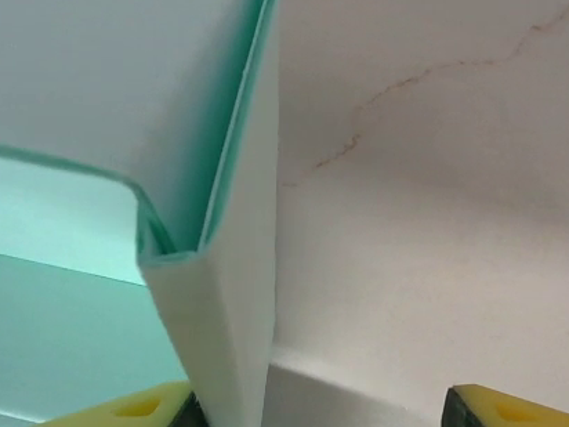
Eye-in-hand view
the spot at pixel 149,148 z-depth: 6.2 cm.
the spot at pixel 558,230 z distance from camera: 13.1 cm.
Distance (the spot at pixel 395,391, the spot at pixel 149,148): 10.9 cm.
camera range to the spot at pixel 91,322: 14.3 cm.
